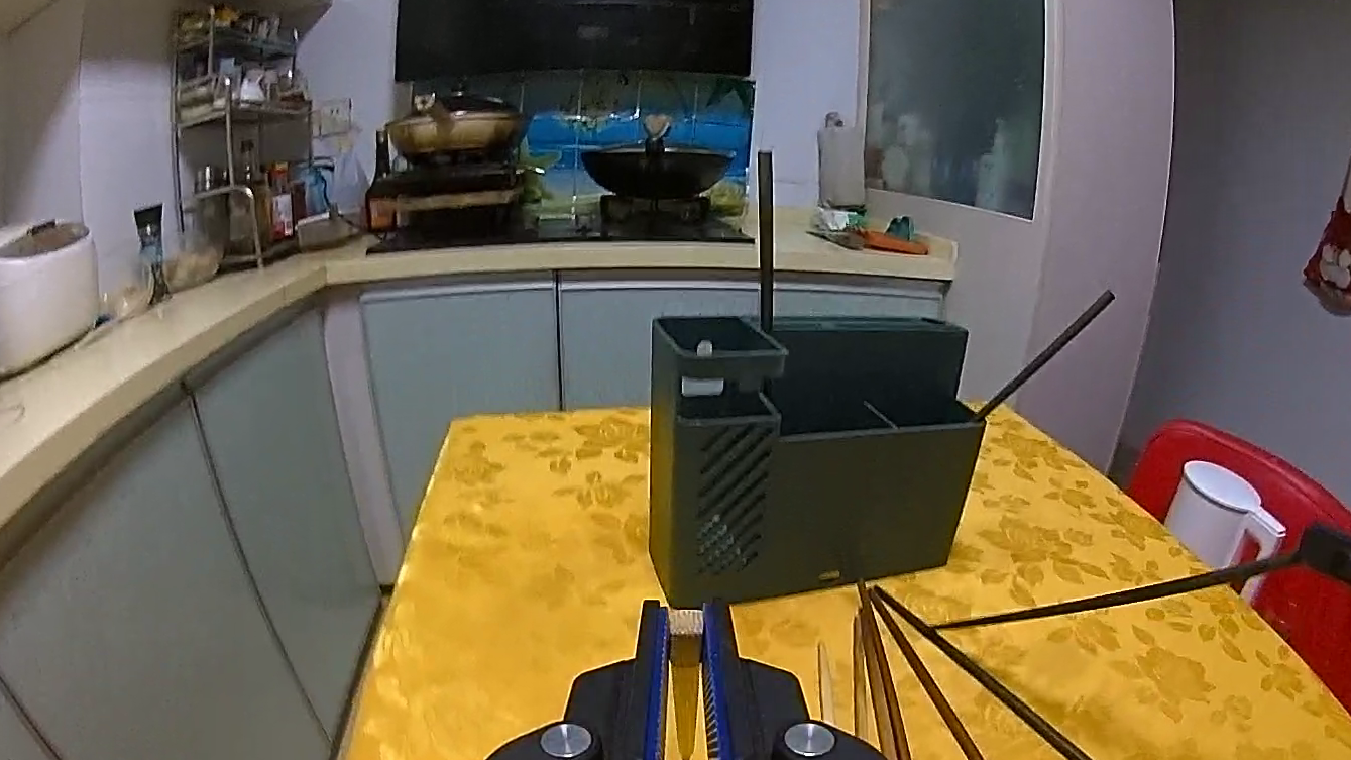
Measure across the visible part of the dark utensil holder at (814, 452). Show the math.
Actual size ≈ 17.2 cm
Edge pixels: (816, 318), (816, 588)
Size in the image = 588 - 318 = 270 px
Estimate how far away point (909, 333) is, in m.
0.37
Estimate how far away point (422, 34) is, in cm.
109.8
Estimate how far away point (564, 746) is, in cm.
7.4
